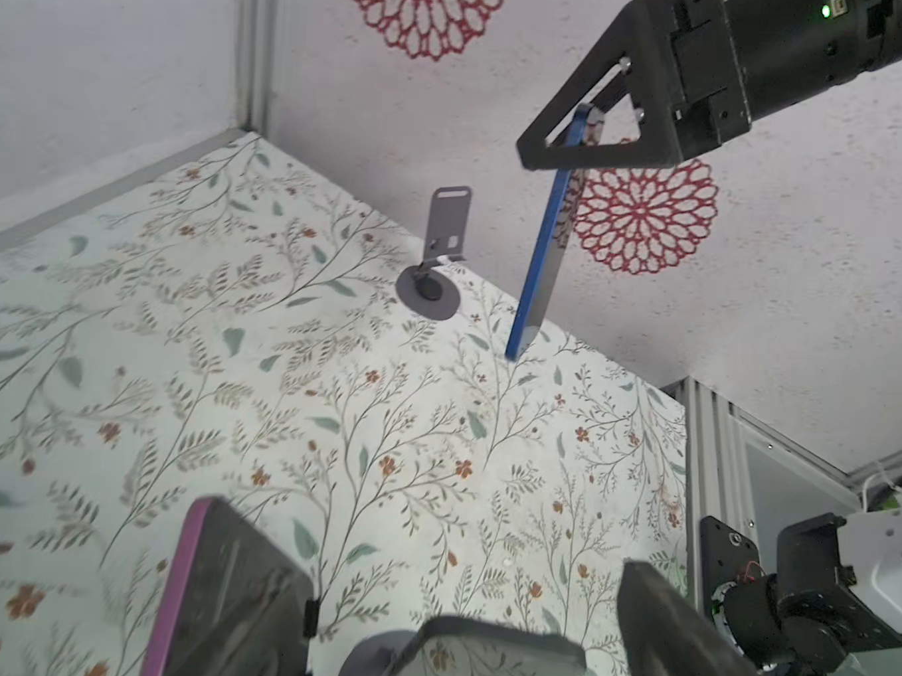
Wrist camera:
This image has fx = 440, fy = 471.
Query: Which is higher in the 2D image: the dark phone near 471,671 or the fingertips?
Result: the fingertips
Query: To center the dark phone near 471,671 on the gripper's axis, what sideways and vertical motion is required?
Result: 0.4 centimeters to the right / 12.6 centimeters down
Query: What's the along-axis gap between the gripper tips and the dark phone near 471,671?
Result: 5.2 centimeters
